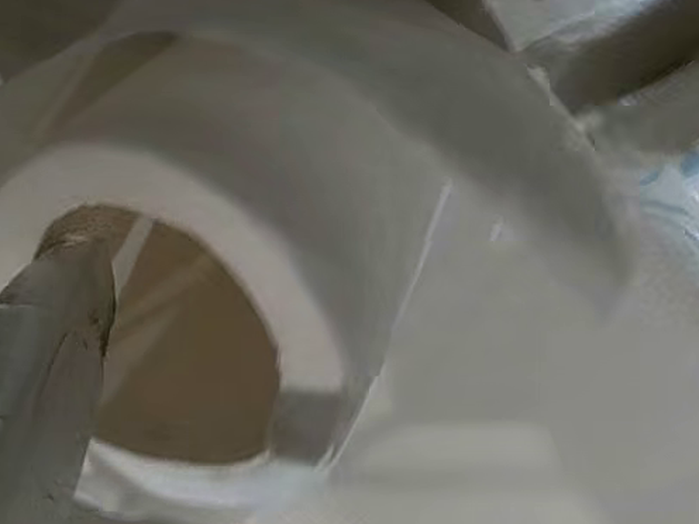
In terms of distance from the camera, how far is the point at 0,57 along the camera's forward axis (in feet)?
0.687

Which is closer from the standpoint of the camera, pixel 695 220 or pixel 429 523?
pixel 695 220

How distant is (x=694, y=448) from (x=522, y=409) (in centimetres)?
5.4

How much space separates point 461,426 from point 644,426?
0.053 meters

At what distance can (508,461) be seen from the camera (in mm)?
271

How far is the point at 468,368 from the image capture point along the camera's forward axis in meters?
0.252

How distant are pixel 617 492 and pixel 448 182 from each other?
0.411 feet

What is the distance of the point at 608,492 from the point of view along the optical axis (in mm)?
276

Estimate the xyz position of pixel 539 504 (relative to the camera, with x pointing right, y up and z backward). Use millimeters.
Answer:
(59, -76, -281)

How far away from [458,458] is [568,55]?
0.126 m

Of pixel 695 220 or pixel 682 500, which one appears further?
pixel 682 500

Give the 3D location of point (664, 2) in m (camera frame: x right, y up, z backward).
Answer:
(0.066, 0.054, -0.193)

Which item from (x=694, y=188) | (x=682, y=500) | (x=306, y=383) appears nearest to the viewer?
(x=306, y=383)

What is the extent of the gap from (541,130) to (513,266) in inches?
1.57

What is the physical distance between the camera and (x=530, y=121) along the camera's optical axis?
20.6cm

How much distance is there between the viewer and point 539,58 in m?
0.202

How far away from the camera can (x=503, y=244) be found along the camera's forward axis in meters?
0.230

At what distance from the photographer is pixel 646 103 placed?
17.9 centimetres

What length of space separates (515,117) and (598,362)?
0.081m

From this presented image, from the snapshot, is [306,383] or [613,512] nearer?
[306,383]

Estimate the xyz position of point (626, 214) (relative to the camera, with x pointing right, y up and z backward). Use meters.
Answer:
(0.067, 0.011, -0.221)

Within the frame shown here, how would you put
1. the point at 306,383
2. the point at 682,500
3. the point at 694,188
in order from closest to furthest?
the point at 306,383, the point at 694,188, the point at 682,500

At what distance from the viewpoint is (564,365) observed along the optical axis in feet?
0.820
